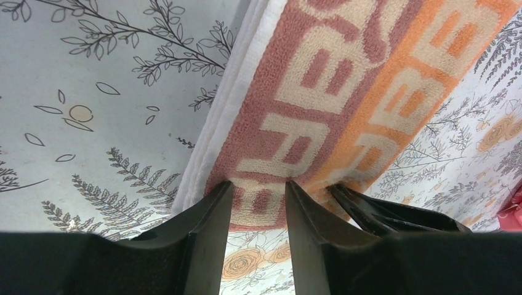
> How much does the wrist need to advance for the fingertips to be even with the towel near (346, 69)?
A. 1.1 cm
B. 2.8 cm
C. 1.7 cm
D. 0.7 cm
B
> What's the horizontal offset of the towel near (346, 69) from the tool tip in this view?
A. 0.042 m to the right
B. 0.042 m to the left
A
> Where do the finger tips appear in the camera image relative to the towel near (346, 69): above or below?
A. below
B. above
A
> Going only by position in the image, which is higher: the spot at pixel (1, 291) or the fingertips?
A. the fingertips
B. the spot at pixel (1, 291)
A
